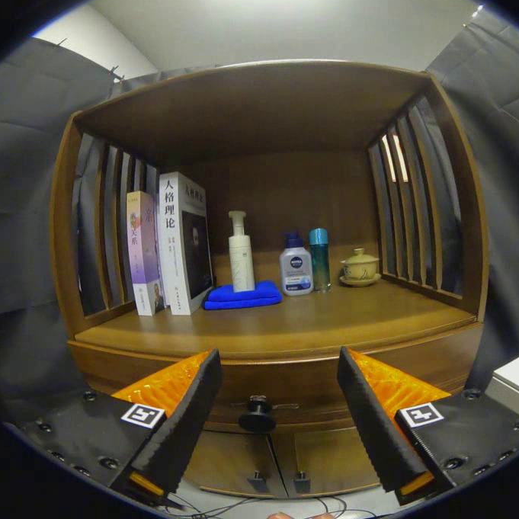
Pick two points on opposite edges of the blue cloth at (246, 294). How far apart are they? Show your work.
True size: about 12.8 cm
Opposite edges: (206, 300), (279, 291)
Size in the image = sqrt((279 - 206)^2 + (300 - 291)^2) = 74 px
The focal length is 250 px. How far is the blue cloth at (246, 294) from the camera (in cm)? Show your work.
Depth = focal length * true size / size in the image = 250 * 12.8 / 74 = 43.2 cm
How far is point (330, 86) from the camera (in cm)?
27.7
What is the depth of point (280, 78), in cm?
25.5
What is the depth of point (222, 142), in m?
0.467
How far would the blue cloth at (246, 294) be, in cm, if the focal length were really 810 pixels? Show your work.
Depth = focal length * true size / size in the image = 810 * 12.8 / 74 = 140.1 cm
